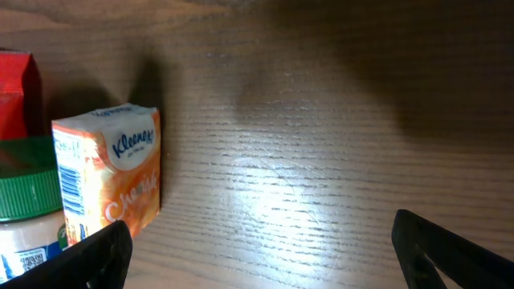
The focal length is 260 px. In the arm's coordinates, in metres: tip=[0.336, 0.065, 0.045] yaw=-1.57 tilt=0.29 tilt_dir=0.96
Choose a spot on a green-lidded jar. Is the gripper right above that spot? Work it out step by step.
Green-lidded jar: at (33, 231)
Where the gripper would land: (279, 178)
Error right in the image ≈ -0.117 m
Error up in the image ≈ -0.020 m
Image right, in the arm's axes = (cos(yaw), sin(yaw)) = (cos(-1.57), sin(-1.57)) = (0.001, -1.000)
Image up, in the arm's axes = (-sin(yaw), cos(yaw)) = (1.000, 0.001)
Move = error right × image right + error up × image up = -0.117 × (0.001, -1.000) + (-0.020) × (1.000, 0.001) = (-0.020, 0.117) m
New position = tip + move = (0.336, 0.065) + (-0.020, 0.117) = (0.316, 0.182) m
Length of the move = √((-0.020)² + 0.117²) = 0.119 m
Lined up (within 0.02 m)? 0.119 ≥ 0.02, so no
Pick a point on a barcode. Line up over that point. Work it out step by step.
Barcode: at (30, 261)
Where the gripper would land: (279, 178)
Error right in the image ≈ -0.121 m
Error up in the image ≈ -0.037 m
Image right, in the arm's axes = (cos(yaw), sin(yaw)) = (cos(-1.57), sin(-1.57)) = (0.001, -1.000)
Image up, in the arm's axes = (-sin(yaw), cos(yaw)) = (1.000, 0.001)
Move = error right × image right + error up × image up = -0.121 × (0.001, -1.000) + (-0.037) × (1.000, 0.001) = (-0.037, 0.121) m
New position = tip + move = (0.336, 0.065) + (-0.037, 0.121) = (0.299, 0.186) m
Length of the move = √((-0.037)² + 0.121²) = 0.127 m
Lined up before moving (within 0.02 m)? 0.127 ≥ 0.02, so no
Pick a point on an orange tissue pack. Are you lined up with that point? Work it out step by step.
Orange tissue pack: at (106, 139)
Where the gripper would land: (279, 178)
Error right in the image ≈ -0.072 m
Error up in the image ≈ 0.029 m
Image right, in the arm's axes = (cos(yaw), sin(yaw)) = (cos(-1.57), sin(-1.57)) = (0.001, -1.000)
Image up, in the arm's axes = (-sin(yaw), cos(yaw)) = (1.000, 0.001)
Move = error right × image right + error up × image up = -0.072 × (0.001, -1.000) + 0.029 × (1.000, 0.001) = (0.029, 0.072) m
New position = tip + move = (0.336, 0.065) + (0.029, 0.072) = (0.365, 0.137) m
Length of the move = √(0.029² + 0.072²) = 0.078 m
Lined up (within 0.02 m)? 0.078 ≥ 0.02, so no
